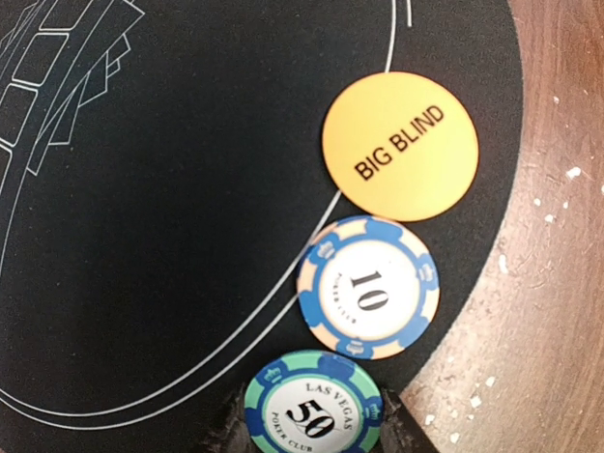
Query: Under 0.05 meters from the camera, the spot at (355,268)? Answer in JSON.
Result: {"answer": false}
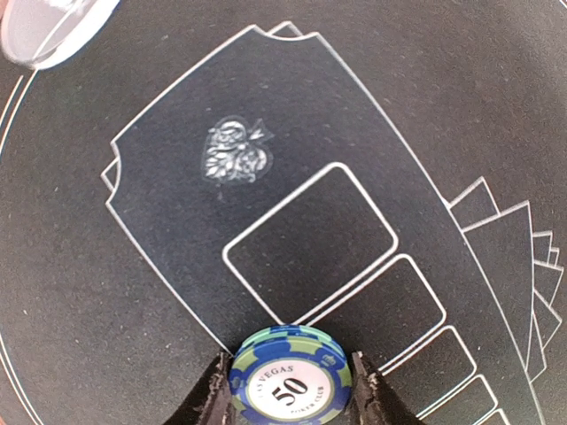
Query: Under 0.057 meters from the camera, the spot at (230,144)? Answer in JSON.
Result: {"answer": false}
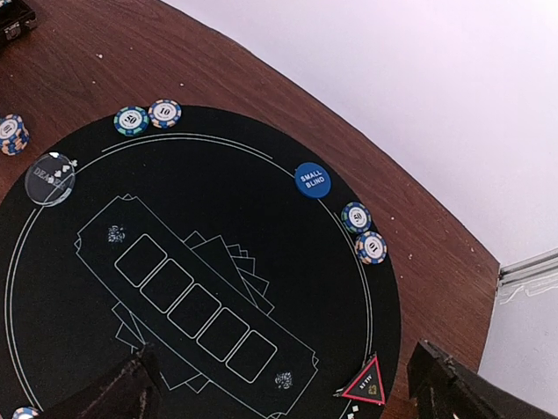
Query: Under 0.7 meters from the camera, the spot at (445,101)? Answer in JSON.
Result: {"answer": true}
